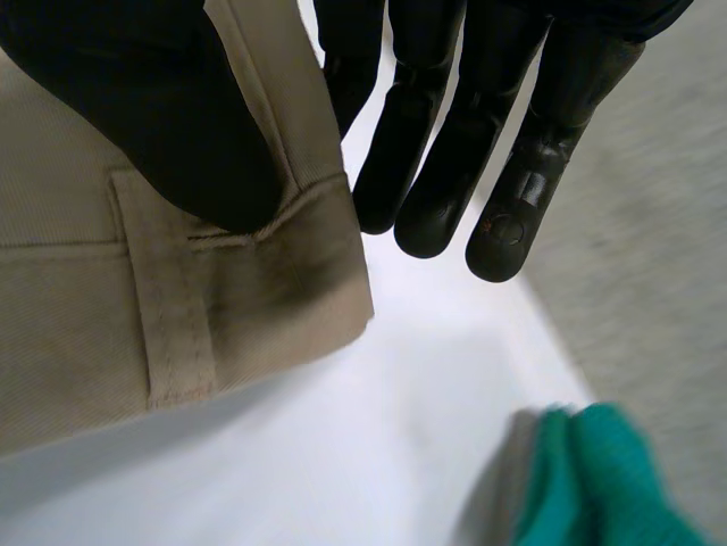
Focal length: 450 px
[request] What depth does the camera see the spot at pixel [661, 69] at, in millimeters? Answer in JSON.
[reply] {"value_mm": 483}
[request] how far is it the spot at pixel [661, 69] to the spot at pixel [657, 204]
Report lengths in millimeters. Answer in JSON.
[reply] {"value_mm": 146}
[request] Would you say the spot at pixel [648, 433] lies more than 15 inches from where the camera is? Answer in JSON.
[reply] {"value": true}
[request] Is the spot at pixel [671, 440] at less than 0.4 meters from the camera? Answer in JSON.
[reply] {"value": false}
